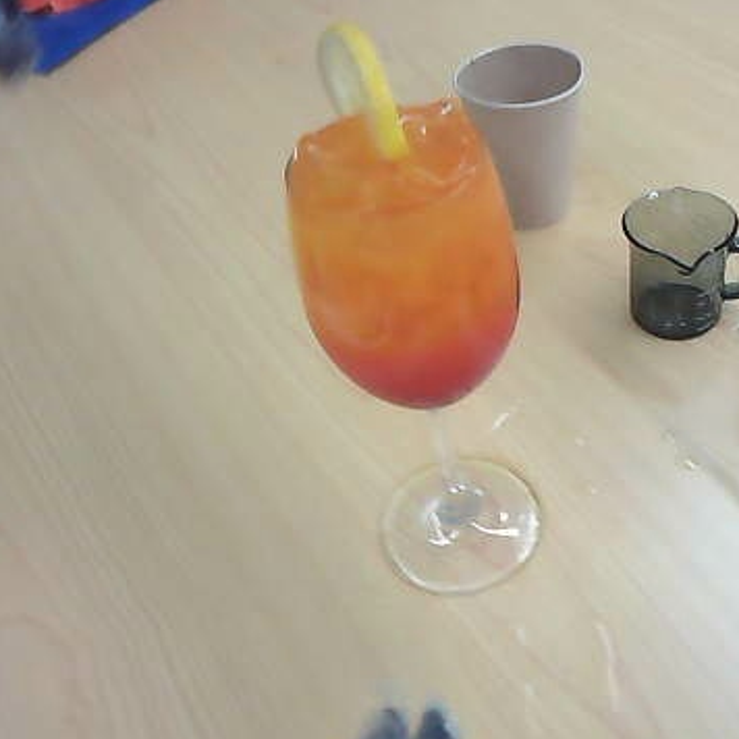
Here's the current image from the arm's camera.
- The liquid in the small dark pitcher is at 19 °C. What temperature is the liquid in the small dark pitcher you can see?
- The liquid in the small dark pitcher is at 19 °C.
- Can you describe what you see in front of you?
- A stemmed glass holding an orange drink that turns red toward the bottom stands on a light wood-grain surface, with a yellow citrus slice on its rim. Behind it to the right are a plain greyish cup and a small dark see-through pitcher with a handle. Part of something blue and red shows in the top left corner.
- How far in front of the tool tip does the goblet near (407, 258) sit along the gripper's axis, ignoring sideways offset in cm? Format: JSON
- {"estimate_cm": 19.9}
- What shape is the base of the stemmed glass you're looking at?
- The base is a flat, round disc.
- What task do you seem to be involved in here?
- It looks like preparing or serving a mixed drink.
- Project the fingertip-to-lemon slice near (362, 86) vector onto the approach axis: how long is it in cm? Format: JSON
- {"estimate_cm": 23.5}
